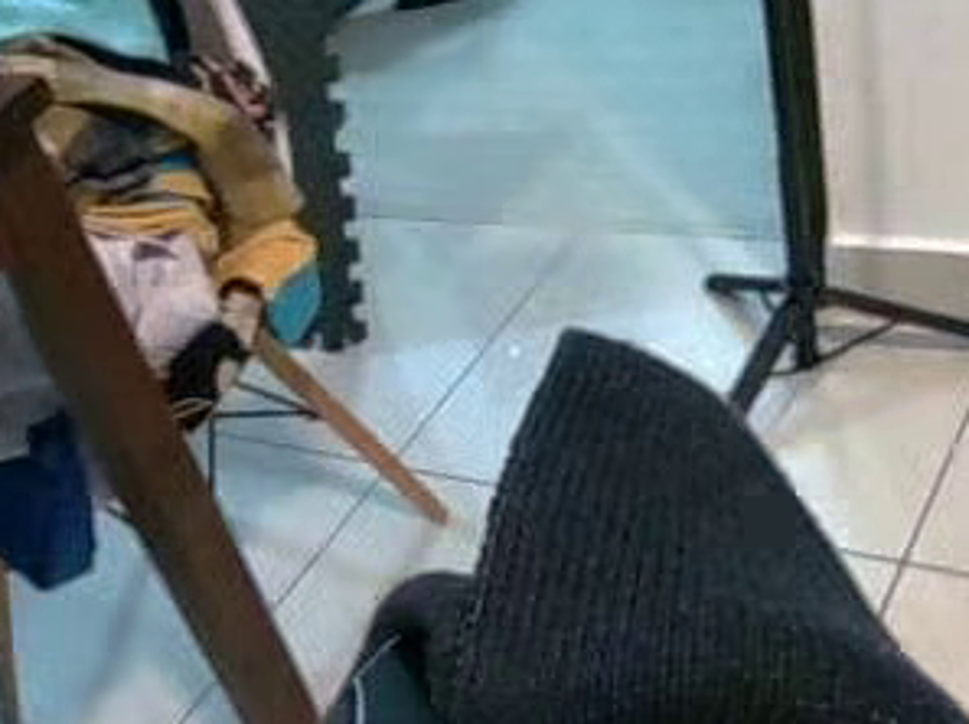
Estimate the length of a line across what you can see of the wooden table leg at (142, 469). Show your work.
Real size ≈ 4.8 cm
Edge pixels: (113, 484), (186, 448)
Size in the image = √((186 − 113)² + (484 − 448)²) = 81 px
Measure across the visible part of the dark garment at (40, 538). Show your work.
Real size ≈ 9.4 cm
Edge pixels: (6, 462), (61, 584)
Size in the image = √((61 − 6)² + (584 − 462)²) = 134 px
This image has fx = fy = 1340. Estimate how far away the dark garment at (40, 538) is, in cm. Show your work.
Distance from the camera = focal length × real size / size in the image = 1340 × 9.4 / 134 = 94.0 cm
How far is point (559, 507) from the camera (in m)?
0.084
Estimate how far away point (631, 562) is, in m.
0.080
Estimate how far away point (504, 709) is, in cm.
7.4
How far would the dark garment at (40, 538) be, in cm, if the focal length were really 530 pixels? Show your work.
Distance from the camera = focal length × real size / size in the image = 530 × 9.4 / 134 = 37.2 cm
